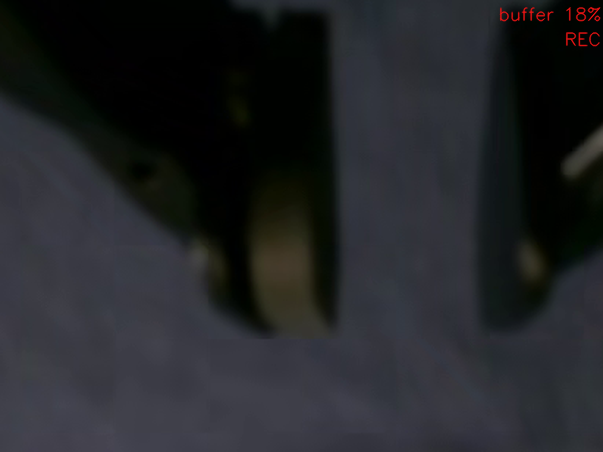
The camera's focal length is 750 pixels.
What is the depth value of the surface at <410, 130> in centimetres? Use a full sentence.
Along the camera's viewing axis, the surface at <410, 130> is 16.6 cm out.
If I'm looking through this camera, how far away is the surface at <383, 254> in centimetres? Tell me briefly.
The surface at <383, 254> is at a depth of 17.2 cm.
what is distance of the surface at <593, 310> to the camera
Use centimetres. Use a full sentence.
The image puts the surface at <593, 310> at a depth of 16.9 cm.
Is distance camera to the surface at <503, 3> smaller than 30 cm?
Yes
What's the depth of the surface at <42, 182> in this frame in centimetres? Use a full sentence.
The camera is separated from the surface at <42, 182> by 17.8 cm.
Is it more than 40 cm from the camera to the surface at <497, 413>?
No
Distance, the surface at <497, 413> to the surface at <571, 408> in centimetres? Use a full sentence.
The straight-line distance between the surface at <497, 413> and the surface at <571, 408> is 1.8 cm.
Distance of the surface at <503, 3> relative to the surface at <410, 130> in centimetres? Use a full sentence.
Between the surface at <410, 130> and the surface at <503, 3>, the distance is 3.4 cm.
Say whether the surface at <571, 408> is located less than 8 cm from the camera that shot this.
No
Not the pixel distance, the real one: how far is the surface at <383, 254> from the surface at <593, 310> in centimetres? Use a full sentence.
A string stretched from the surface at <383, 254> to the surface at <593, 310> would measure 5.1 cm.
